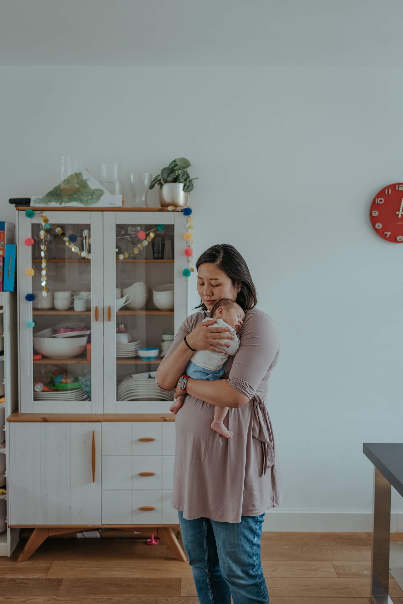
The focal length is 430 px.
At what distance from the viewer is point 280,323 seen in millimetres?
2520

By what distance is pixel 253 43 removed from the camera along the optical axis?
7.29 feet

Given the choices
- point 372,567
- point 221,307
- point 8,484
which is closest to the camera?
point 221,307

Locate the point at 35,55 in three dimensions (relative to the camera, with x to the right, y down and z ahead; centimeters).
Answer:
(-91, -136, 236)

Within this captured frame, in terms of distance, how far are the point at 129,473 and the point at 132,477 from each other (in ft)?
0.09

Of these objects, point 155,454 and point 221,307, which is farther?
point 155,454

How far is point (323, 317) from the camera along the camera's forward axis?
99.2 inches

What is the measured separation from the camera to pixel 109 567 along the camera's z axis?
219cm

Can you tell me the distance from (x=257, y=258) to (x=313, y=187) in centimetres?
52

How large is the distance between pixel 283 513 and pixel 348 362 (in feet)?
3.19

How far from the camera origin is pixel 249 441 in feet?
4.48

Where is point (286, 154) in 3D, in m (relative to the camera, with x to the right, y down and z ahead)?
(0.49, -0.86, 2.49)

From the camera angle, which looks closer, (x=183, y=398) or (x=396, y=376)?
(x=183, y=398)

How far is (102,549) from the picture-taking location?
2.35 metres

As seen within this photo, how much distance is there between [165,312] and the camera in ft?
7.50

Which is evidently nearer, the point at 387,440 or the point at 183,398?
the point at 183,398

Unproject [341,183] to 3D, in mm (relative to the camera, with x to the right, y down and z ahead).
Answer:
(815, -693, 2492)

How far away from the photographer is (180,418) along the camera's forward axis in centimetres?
146

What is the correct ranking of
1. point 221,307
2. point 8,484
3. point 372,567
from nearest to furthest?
1. point 221,307
2. point 372,567
3. point 8,484

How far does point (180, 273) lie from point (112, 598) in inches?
61.6

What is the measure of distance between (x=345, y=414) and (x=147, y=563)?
53.9 inches

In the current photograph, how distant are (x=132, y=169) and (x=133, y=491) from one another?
1.78m

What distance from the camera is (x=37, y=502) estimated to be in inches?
87.2
